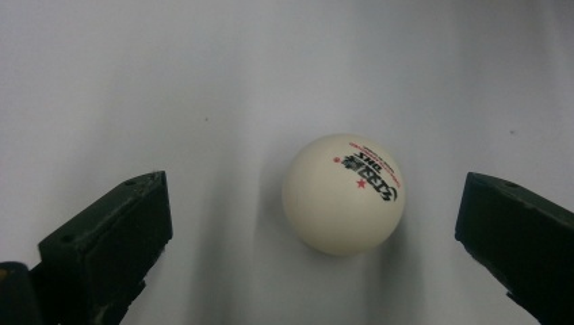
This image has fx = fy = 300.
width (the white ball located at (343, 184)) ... 3.6cm
